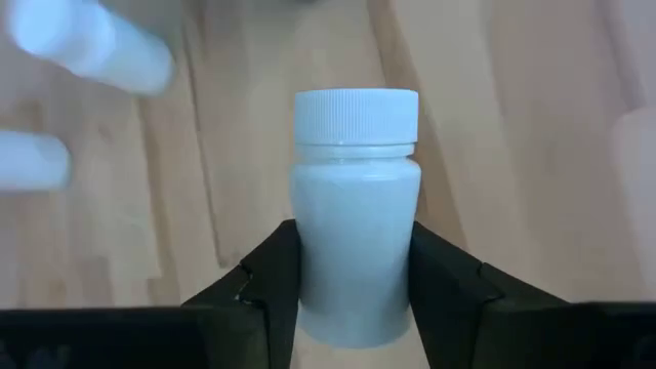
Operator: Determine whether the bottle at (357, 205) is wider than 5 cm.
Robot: no
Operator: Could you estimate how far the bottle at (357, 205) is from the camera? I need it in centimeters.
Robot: 8.3
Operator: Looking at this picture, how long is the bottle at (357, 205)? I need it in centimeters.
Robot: 6.9
